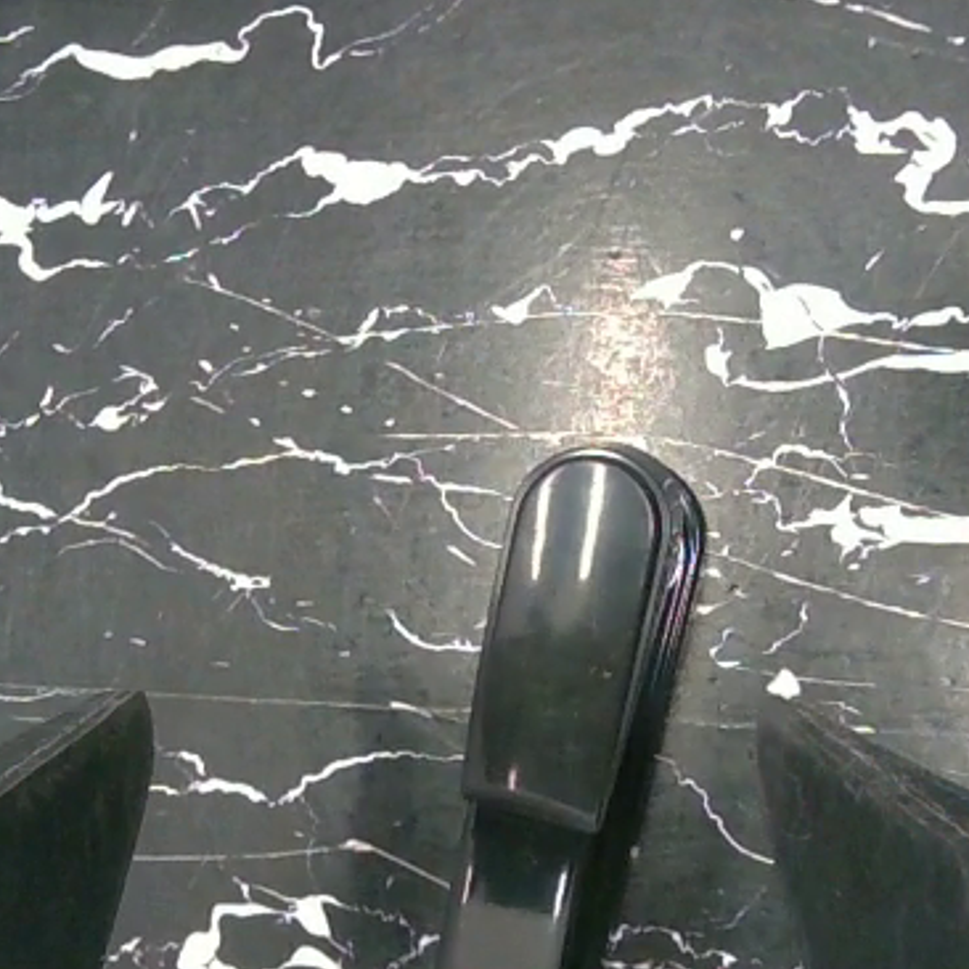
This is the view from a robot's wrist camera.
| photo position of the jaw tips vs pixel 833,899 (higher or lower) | higher |
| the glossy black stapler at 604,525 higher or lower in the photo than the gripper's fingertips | higher |
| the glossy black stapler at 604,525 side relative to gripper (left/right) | right |
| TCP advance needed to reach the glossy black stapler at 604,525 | 35 millimeters |
